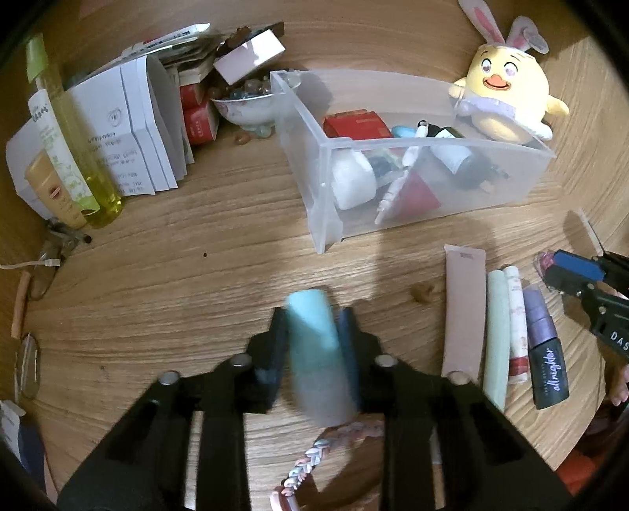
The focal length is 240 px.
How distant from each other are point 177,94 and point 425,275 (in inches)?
10.15

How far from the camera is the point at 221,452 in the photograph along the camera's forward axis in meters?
0.04

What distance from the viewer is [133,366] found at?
0.11 meters

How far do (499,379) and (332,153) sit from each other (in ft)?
0.47

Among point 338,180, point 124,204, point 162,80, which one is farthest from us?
point 124,204

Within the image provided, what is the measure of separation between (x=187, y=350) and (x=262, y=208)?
114 millimetres

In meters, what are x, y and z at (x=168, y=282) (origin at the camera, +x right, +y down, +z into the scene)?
(-0.099, 0.019, 0.142)

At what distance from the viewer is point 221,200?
185 millimetres

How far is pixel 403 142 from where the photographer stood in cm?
10.0

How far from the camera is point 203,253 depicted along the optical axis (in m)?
0.15

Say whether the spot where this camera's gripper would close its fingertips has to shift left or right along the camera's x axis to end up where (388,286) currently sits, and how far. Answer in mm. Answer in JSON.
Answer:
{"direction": "right", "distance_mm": 46}

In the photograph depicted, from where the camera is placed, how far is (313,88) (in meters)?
0.20

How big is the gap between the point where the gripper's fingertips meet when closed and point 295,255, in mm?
43

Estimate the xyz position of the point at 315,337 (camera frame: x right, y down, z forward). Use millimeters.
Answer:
(0, 39, 108)

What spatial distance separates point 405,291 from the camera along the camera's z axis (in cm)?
13.9

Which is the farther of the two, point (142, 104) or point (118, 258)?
point (118, 258)

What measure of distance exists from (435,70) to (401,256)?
0.36m

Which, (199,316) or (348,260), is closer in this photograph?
(199,316)

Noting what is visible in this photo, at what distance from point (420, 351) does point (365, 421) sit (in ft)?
0.17

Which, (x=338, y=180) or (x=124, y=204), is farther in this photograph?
(x=124, y=204)

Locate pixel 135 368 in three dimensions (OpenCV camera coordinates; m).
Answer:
(-0.110, 0.071, 0.106)

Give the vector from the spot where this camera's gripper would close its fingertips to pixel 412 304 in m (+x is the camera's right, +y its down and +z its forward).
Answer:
(0.059, -0.005, 0.003)

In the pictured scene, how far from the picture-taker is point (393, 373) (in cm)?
6.9

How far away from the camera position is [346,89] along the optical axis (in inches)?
8.12

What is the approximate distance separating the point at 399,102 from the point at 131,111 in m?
0.27

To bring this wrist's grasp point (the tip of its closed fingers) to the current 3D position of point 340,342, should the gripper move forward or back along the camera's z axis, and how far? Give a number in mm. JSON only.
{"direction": "back", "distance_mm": 25}

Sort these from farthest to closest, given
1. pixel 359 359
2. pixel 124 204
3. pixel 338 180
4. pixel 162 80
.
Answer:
1. pixel 124 204
2. pixel 162 80
3. pixel 338 180
4. pixel 359 359
